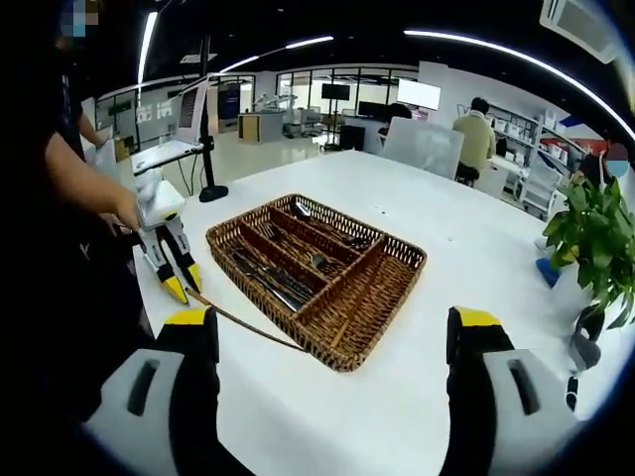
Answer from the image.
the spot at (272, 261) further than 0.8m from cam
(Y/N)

N.

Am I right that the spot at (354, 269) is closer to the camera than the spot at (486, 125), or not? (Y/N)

Y.

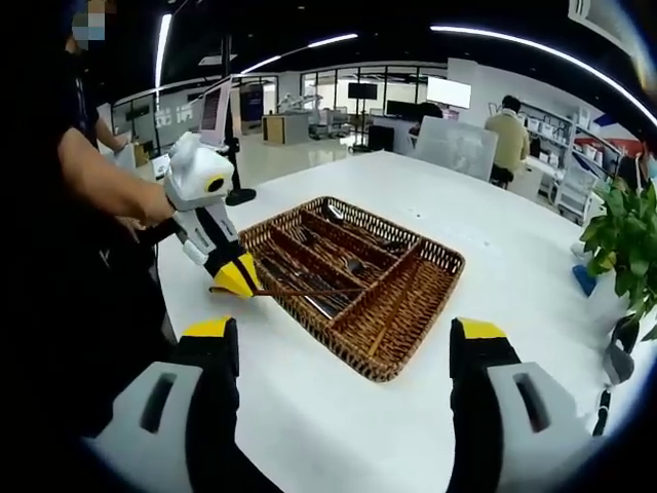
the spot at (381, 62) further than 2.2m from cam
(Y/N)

Y.

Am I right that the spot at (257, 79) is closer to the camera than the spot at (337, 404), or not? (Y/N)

N.

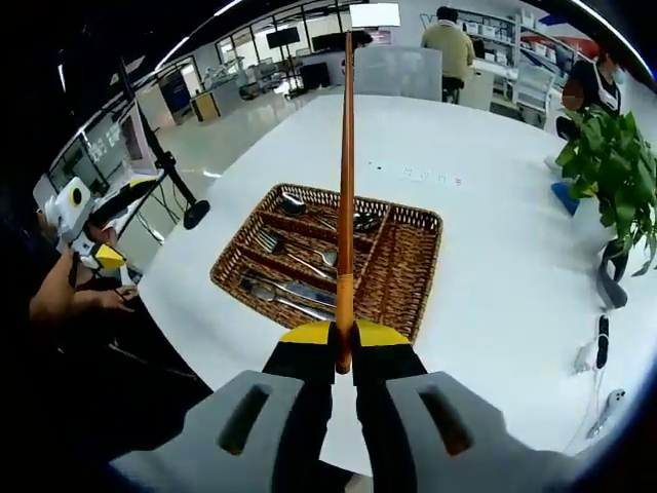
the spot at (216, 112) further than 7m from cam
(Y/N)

N.

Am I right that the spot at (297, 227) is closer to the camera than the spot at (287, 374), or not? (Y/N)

N.

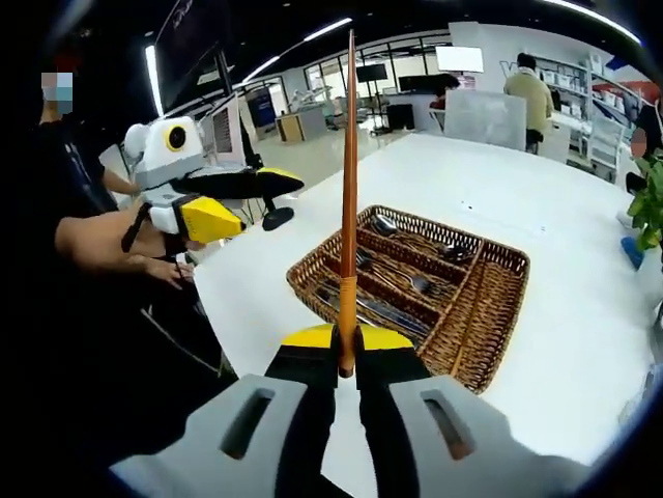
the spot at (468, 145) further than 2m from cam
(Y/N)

N.

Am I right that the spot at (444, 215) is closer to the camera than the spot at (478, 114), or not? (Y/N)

Y.

